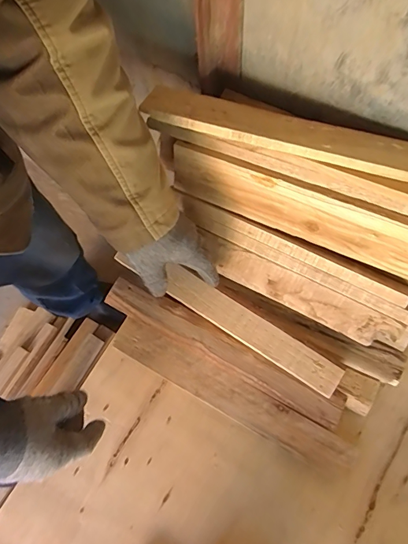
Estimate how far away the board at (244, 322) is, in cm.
56.0
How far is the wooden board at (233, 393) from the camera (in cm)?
54.4
